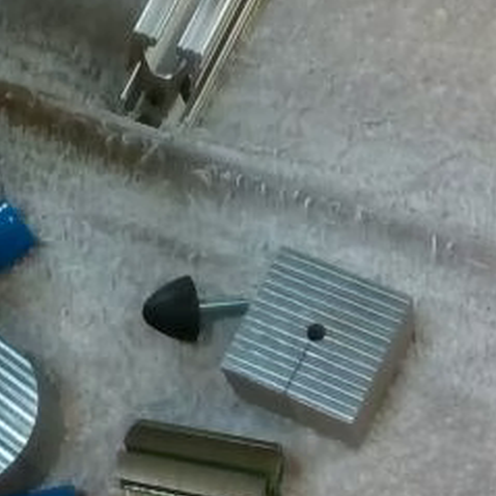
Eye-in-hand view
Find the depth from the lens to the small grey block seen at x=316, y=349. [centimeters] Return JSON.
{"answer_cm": 33.9}
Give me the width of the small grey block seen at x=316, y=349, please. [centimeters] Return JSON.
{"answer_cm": 4.1}
